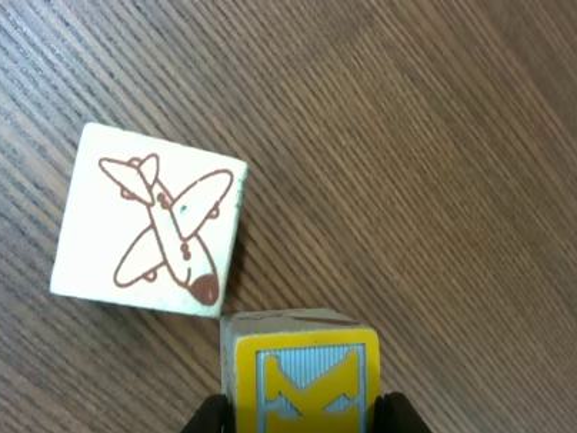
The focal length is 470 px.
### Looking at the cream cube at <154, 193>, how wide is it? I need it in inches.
1.1in

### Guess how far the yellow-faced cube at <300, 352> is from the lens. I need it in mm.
88mm

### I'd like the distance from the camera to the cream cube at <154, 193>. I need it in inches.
3.2in

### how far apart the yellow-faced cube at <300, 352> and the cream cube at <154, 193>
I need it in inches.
1.5in

